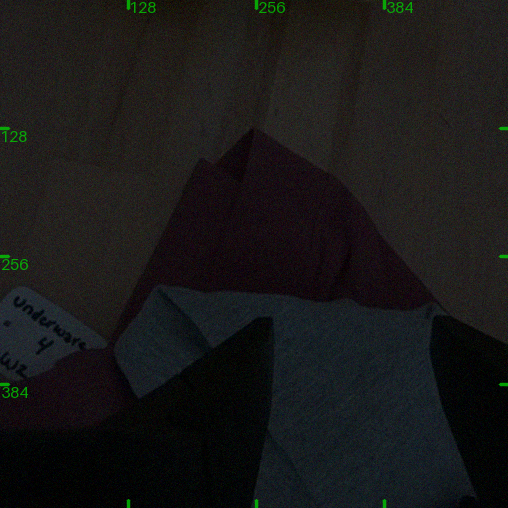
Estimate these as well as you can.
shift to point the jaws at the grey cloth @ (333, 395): Left by 0.0 inches, down by 1.9 inches.
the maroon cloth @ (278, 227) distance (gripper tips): 4.6 inches.
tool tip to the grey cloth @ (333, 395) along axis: 1.6 inches.
